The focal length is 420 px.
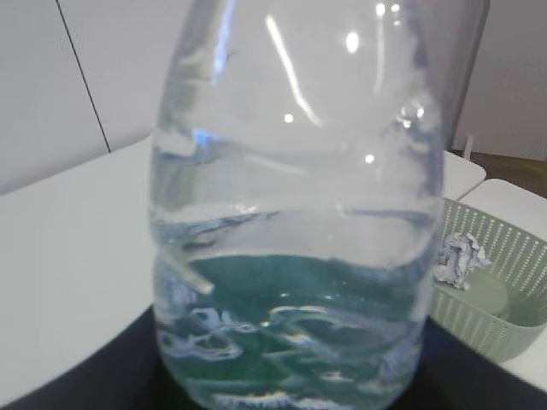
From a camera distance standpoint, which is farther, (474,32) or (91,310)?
(474,32)

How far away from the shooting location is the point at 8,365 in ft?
1.735

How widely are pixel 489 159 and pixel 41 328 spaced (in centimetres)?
201.7

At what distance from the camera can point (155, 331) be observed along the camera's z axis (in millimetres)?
87

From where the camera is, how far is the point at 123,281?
62.5cm

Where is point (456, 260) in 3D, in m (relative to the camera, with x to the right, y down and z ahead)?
(0.243, 0.092, 0.565)

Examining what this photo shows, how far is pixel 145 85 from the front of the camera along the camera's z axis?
863mm

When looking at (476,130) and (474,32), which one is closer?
(474,32)

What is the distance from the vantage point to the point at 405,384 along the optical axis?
0.081 m

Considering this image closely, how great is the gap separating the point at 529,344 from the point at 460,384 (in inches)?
19.43

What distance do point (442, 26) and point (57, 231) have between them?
1289 millimetres

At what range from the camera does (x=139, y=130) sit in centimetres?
90.8

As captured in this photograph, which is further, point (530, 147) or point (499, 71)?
point (530, 147)

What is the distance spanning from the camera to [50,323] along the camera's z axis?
1.887 ft

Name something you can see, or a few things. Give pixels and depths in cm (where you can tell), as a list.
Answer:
- clear water bottle [299,214]
- basket [487,317]: 45.3 cm
- paper [461,257]: 55.9 cm

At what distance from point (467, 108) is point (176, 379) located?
6.564ft

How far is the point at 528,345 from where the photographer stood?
0.471m

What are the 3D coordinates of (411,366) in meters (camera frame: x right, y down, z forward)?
(0.025, 0.033, 0.079)
